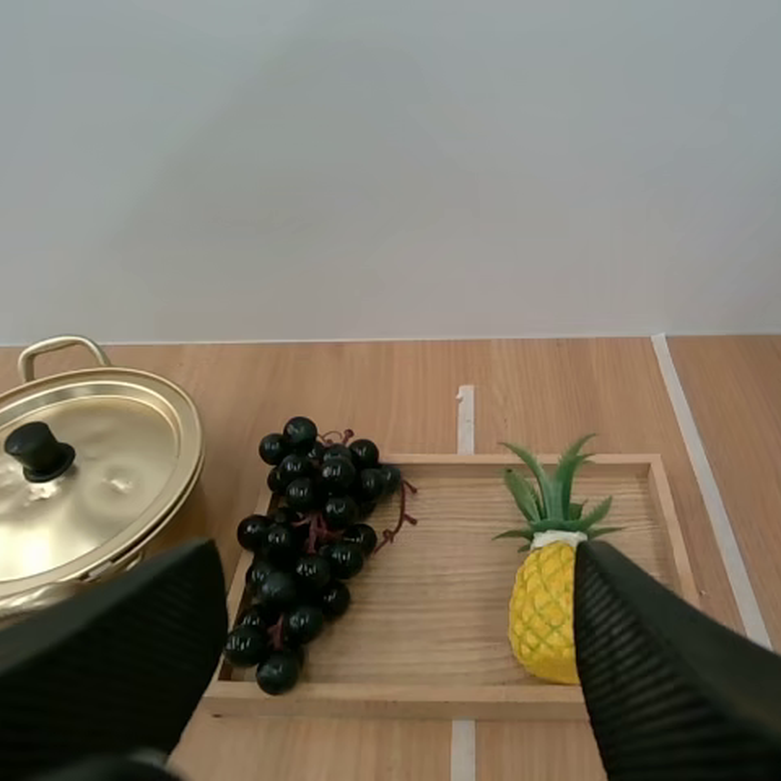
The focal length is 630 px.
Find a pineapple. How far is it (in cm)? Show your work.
Pixel: (542, 593)
Edge pixels: (550, 476), (569, 682)
Span in the image = sqrt((569 - 550)**2 + (682 - 476)**2) = 207 px
Actual span ~ 10.6 cm
Distance from the camera = focal length * actual span / span in the image = 630 * 10.6 / 207 = 32.3 cm
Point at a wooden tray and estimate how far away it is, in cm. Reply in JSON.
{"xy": [420, 650], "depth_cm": 34.2}
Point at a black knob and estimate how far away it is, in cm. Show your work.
Pixel: (44, 456)
Edge pixels: (21, 426), (58, 476)
Span in the image = sqrt((58 - 21)**2 + (476 - 426)**2) = 62 px
Actual span ~ 3.3 cm
Distance from the camera = focal length * actual span / span in the image = 630 * 3.3 / 62 = 33.5 cm
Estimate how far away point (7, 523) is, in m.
0.329
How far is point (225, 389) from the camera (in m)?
0.507
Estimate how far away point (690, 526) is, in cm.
40.3
